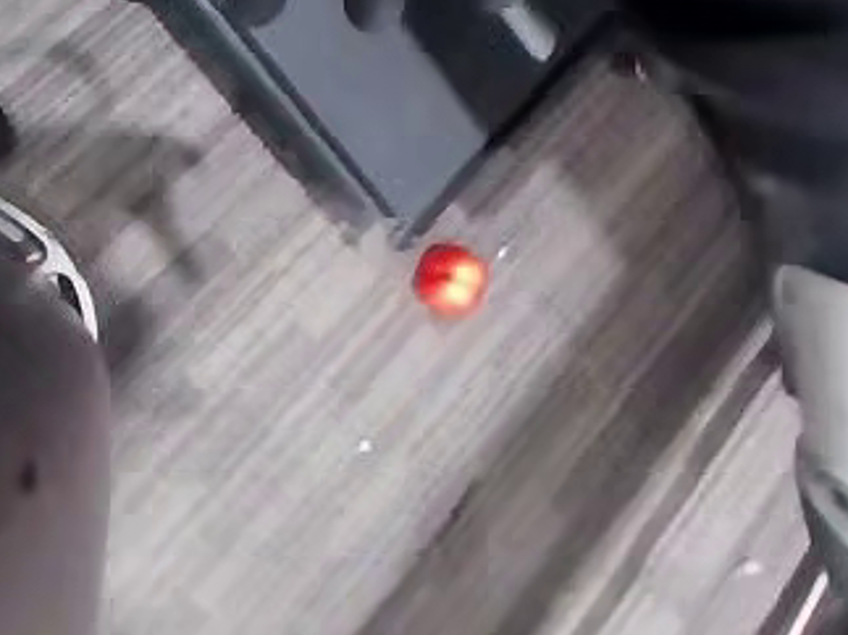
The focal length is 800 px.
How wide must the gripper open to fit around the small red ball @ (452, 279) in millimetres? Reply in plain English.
Maybe 63 mm.
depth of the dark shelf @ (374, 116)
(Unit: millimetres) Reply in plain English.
515 mm or so.
